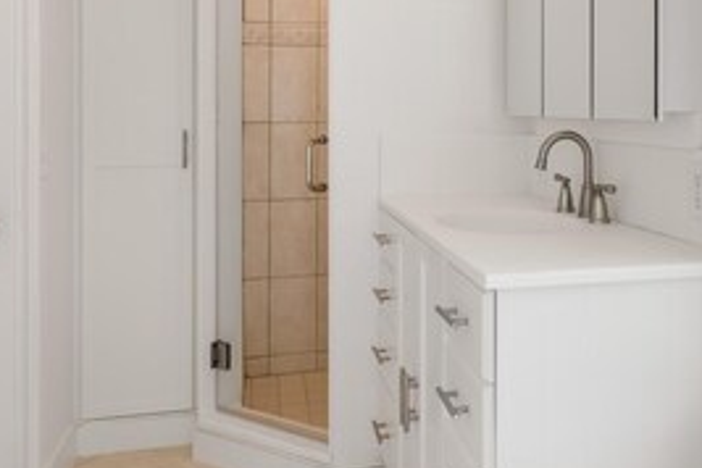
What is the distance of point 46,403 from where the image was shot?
9.29 feet

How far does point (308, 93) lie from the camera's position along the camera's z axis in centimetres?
274

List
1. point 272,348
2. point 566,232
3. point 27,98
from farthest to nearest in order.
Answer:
point 272,348 → point 27,98 → point 566,232

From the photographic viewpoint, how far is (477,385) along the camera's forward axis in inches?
59.3

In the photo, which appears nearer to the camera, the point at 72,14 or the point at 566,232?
the point at 566,232

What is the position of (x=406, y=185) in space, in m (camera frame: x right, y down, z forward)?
(0.18, -0.16, 2.60)

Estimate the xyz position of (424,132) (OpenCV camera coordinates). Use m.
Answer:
(0.24, -0.32, 2.58)

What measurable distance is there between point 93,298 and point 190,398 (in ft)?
1.67

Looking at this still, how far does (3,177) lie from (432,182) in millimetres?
1212

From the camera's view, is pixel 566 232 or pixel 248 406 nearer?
pixel 566 232

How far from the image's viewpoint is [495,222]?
2260mm

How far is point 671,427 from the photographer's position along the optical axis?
4.92ft

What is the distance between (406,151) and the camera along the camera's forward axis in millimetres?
2581

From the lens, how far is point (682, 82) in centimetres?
162

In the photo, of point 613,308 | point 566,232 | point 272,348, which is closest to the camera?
point 613,308

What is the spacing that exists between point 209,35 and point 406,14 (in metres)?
0.75

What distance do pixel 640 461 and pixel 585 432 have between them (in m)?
0.12

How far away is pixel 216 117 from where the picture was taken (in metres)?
2.93

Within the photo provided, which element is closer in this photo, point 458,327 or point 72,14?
point 458,327

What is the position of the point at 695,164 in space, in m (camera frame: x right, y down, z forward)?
(0.72, -0.14, 1.64)

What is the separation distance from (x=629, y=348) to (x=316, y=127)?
1509 mm

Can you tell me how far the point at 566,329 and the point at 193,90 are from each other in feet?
6.55

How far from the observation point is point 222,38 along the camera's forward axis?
2880mm
